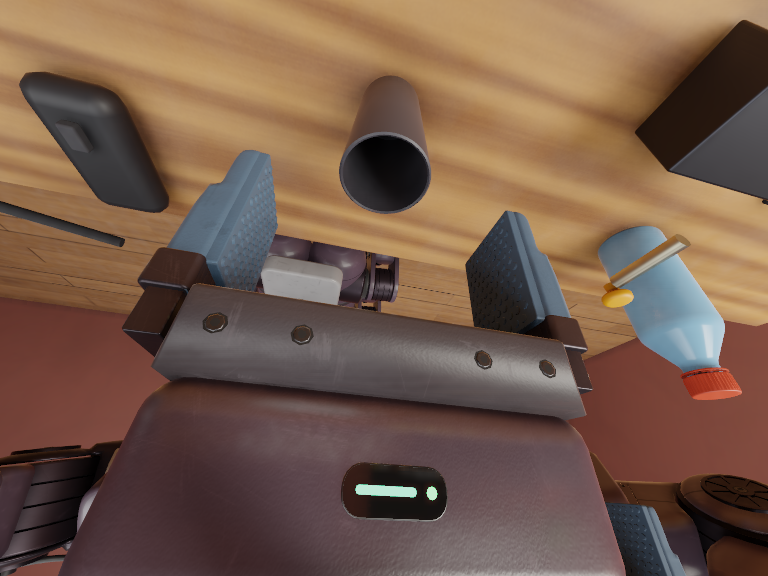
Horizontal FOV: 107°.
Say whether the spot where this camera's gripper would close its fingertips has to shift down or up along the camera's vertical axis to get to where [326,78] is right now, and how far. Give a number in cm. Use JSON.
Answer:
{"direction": "up", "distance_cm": 11.3}

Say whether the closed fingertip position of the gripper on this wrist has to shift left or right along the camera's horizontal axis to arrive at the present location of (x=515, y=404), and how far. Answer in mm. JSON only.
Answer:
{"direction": "right", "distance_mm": 29}

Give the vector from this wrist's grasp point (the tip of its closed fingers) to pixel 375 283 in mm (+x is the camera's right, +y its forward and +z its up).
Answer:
(-24, 656, -19)

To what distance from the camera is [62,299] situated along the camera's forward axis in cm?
204.8

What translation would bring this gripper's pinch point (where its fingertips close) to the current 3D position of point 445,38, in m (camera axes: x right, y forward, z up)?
(0.037, 0.049, 0.123)

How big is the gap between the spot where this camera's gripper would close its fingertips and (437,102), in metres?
0.14

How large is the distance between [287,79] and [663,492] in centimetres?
55.5

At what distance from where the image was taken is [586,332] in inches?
82.02

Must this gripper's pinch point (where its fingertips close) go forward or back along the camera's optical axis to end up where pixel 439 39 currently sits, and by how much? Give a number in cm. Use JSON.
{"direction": "forward", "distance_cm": 4.9}

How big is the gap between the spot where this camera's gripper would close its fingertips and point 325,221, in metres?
0.19

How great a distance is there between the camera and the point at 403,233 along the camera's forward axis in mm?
315

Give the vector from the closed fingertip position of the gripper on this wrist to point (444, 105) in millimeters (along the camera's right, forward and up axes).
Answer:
(43, 80, 101)

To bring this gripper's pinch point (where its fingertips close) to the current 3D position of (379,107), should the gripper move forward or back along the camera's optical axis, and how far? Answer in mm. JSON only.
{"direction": "forward", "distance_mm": 33}

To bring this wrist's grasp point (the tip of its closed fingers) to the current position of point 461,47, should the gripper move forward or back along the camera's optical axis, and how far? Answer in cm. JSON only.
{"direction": "forward", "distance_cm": 5.2}

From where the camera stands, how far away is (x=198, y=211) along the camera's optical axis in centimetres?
8.2

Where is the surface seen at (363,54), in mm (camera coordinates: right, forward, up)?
(-13, 185, 151)

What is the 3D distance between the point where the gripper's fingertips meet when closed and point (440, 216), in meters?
0.18

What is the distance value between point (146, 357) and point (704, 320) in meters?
2.73

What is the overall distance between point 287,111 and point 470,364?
231mm

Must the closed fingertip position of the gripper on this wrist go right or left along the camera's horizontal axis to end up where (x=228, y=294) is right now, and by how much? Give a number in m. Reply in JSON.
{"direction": "left", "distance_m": 0.035}
